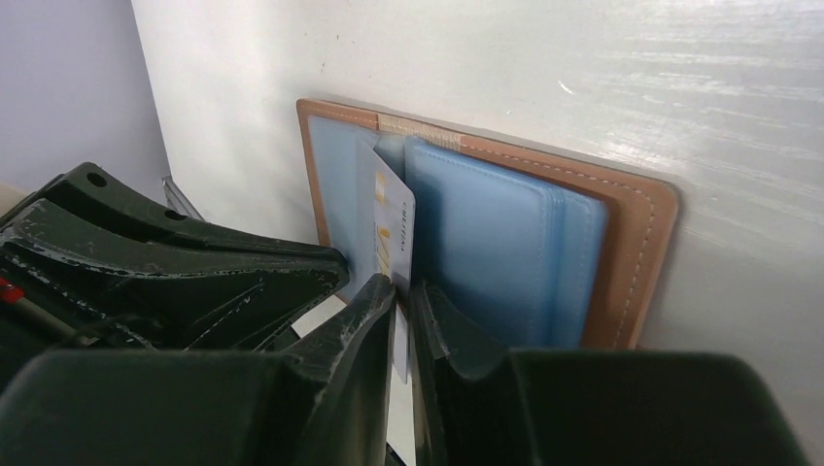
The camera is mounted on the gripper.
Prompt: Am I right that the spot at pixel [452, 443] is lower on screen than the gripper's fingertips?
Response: Yes.

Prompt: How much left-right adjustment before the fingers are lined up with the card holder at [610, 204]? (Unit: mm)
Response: I'd say 49 millimeters right.

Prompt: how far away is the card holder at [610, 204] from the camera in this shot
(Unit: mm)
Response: Roughly 95 millimeters.

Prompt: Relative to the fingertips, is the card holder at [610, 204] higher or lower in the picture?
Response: In the picture, the card holder at [610, 204] appears higher than the fingertips.

